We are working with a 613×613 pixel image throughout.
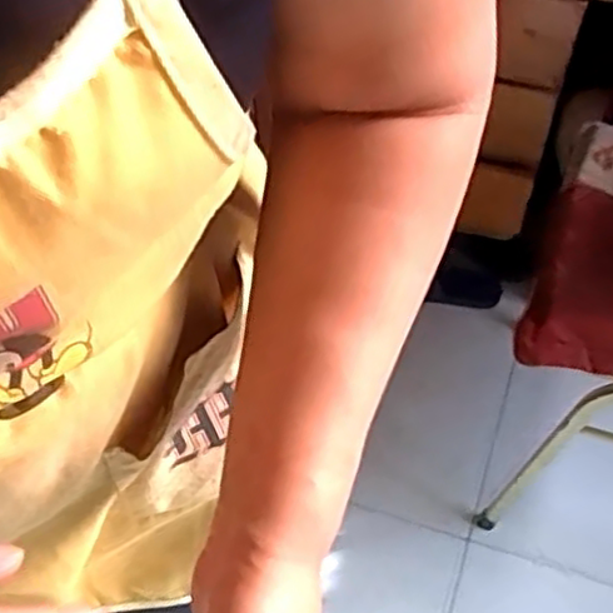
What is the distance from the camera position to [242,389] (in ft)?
1.148

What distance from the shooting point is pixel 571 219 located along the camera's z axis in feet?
3.438

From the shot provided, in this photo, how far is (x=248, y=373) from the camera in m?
0.350

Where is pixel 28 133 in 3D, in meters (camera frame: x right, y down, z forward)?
(-0.053, -0.032, 0.158)

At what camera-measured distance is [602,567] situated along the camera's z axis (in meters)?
1.268

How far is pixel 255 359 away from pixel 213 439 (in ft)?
0.405

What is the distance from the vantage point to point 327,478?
0.328 metres

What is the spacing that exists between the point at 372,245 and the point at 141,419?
13.7cm

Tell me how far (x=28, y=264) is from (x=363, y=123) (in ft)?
0.578

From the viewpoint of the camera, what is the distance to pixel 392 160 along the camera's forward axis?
325 millimetres

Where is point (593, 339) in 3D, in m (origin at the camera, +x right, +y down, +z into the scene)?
(0.327, 0.043, 0.951)

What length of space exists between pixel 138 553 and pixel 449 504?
35.18 inches

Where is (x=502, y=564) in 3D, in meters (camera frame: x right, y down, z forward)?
(0.301, 0.403, 1.242)

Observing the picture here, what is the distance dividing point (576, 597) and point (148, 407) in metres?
1.045

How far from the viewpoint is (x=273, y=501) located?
1.047 feet

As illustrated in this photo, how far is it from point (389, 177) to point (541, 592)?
3.516ft

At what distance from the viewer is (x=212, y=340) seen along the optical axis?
1.301ft

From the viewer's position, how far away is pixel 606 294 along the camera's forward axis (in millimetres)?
1003
